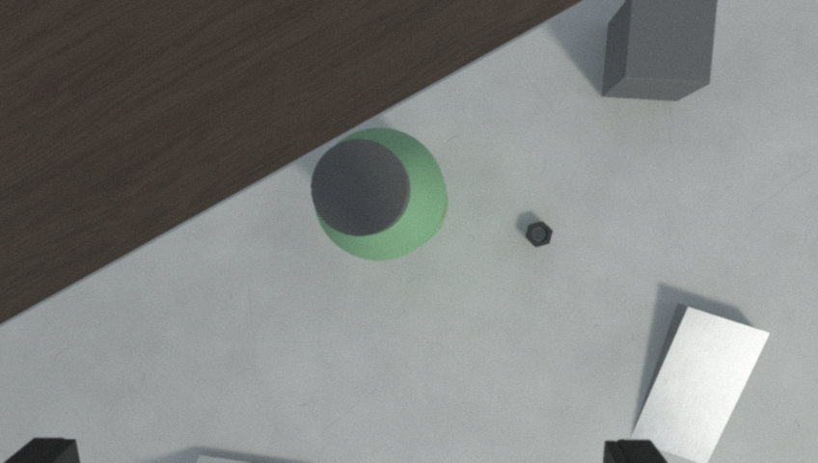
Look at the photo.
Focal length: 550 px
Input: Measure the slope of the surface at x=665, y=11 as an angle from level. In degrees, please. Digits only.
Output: 0
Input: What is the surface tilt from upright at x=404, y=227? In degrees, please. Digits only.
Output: 24
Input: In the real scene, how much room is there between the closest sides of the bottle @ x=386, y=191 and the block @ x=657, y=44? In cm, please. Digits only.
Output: 9.8
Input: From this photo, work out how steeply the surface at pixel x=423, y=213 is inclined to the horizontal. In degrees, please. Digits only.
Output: 66
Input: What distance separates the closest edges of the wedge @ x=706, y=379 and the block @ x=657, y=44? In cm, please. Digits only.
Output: 11.0
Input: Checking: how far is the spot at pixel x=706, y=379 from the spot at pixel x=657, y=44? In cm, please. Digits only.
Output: 17.6
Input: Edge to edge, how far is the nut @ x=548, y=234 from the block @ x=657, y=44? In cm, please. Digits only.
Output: 7.6
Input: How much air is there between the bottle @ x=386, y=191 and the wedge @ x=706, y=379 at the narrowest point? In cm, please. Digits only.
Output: 13.6
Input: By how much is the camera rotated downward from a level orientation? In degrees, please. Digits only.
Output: 85
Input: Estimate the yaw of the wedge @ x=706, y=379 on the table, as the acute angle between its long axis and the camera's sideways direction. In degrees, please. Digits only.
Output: 72
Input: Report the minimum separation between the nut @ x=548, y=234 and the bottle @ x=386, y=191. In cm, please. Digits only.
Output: 4.6
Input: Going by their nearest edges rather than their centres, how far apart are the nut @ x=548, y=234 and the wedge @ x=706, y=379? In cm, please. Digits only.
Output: 7.8
